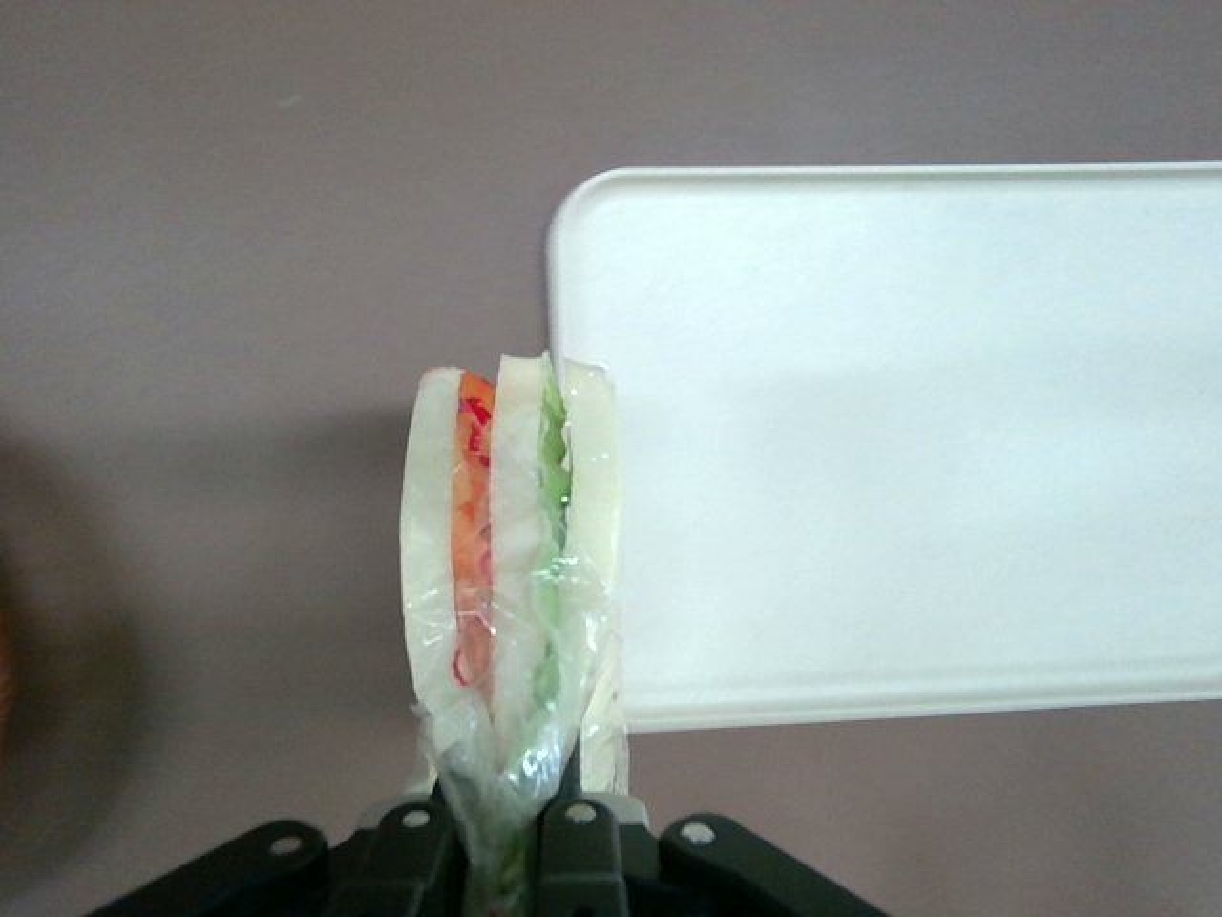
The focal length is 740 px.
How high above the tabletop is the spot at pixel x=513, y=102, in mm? 0mm
